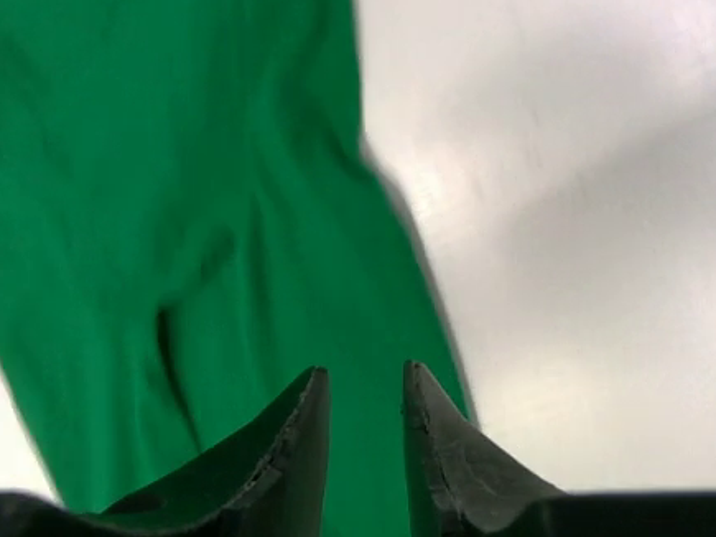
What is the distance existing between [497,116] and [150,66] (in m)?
0.129

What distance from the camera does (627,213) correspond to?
0.210 meters

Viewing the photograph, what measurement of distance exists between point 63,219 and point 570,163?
206 mm

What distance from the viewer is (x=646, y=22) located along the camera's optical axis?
0.194 m

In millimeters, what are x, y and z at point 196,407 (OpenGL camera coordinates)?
(-71, -62, -290)

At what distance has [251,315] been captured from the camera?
267 mm

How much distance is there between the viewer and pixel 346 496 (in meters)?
0.275

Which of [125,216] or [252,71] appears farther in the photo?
[125,216]

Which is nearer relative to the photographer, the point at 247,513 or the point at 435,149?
the point at 247,513

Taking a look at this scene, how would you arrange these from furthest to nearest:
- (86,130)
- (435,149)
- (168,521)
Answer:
(86,130) > (435,149) > (168,521)

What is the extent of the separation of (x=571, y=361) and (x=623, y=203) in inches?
2.33

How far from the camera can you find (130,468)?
12.29 inches

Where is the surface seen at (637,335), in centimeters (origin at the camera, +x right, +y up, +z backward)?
(9.7, -2.3, -22.0)

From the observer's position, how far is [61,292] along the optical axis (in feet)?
0.965

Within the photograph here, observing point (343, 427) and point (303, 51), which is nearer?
point (303, 51)

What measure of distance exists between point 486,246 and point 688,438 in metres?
0.101

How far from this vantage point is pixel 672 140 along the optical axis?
20.0 centimetres

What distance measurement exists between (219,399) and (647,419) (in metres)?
0.174

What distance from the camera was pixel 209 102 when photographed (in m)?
0.244

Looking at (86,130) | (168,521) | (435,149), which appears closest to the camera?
(168,521)

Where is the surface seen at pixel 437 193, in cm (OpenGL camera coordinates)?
(2.8, 2.6, -23.0)

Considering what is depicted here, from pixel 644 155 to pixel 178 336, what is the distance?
19.6 cm

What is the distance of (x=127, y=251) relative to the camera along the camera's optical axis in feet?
0.898
